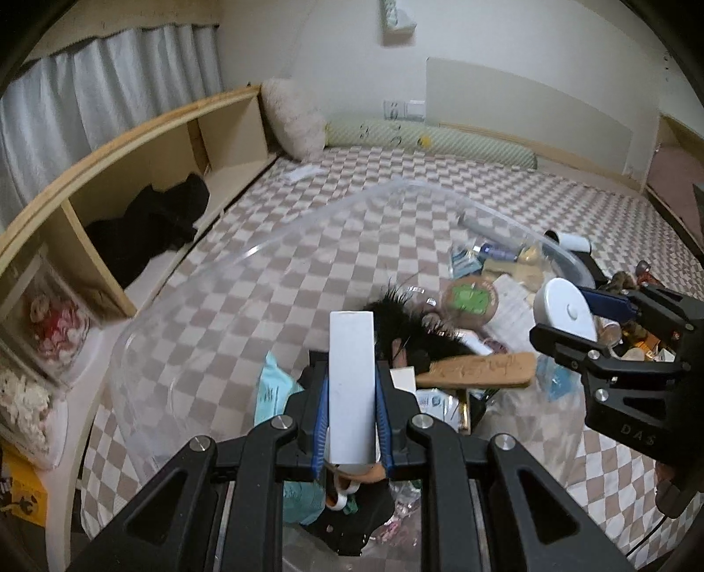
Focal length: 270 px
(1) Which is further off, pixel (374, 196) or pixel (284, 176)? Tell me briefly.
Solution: The farther one is pixel (284, 176).
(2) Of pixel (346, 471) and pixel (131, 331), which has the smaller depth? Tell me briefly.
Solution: I'd say pixel (131, 331).
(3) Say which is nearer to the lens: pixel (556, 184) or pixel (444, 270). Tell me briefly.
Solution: Should be pixel (444, 270).
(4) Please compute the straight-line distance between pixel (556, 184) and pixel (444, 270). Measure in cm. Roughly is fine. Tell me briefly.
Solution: Close to 79 centimetres.
